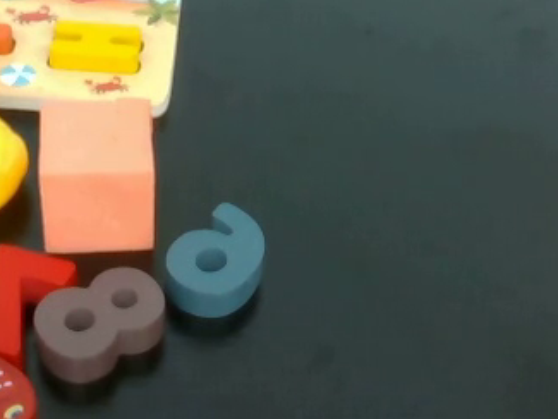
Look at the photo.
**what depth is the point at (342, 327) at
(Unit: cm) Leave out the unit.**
32.0

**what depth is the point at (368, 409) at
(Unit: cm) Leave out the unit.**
30.0

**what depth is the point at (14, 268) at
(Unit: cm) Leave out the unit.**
30.8

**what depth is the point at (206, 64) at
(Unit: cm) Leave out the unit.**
40.6

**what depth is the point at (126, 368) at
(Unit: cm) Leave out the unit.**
29.9

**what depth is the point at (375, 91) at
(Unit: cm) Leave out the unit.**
40.5

